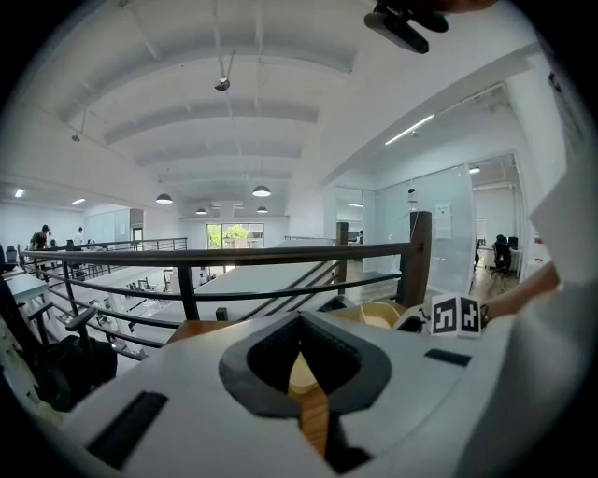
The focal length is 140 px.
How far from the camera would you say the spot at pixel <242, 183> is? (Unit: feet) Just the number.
17.7

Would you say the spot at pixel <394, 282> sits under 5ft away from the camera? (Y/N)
N.

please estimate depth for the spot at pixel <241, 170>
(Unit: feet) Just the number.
15.6

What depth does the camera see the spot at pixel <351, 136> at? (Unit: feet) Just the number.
5.5

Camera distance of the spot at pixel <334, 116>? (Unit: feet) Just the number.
6.7

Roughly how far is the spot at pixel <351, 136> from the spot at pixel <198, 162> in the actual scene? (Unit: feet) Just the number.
15.6

